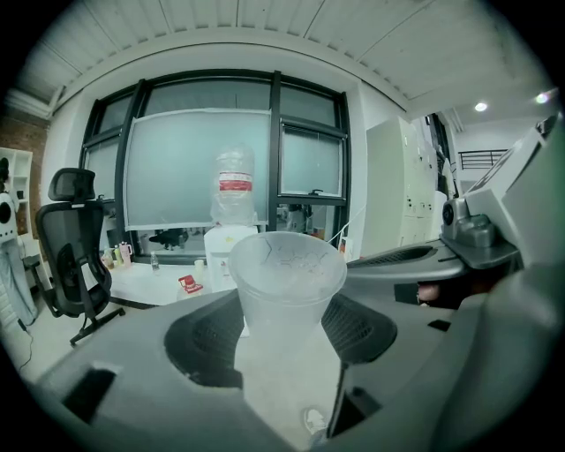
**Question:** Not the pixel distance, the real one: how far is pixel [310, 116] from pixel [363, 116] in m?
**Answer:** 0.64 m

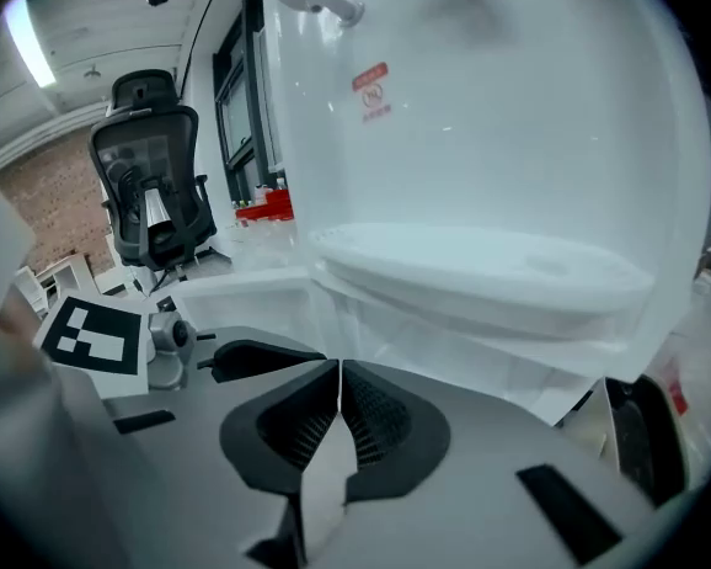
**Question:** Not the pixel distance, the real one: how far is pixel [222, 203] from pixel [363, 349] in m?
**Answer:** 2.20 m

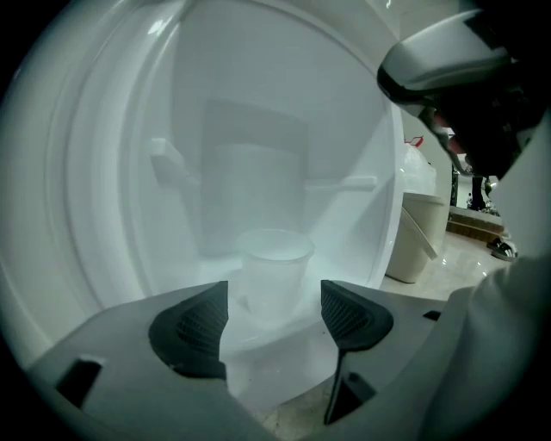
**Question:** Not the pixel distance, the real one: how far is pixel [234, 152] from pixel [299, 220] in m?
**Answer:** 0.18 m

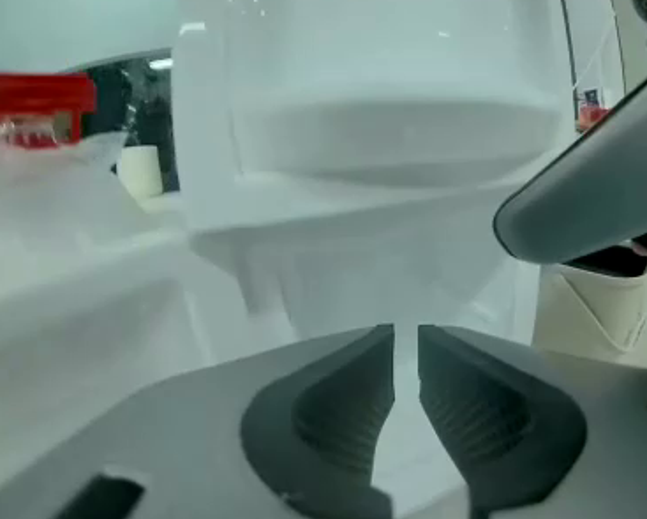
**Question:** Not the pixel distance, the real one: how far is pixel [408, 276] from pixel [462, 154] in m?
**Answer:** 0.12 m

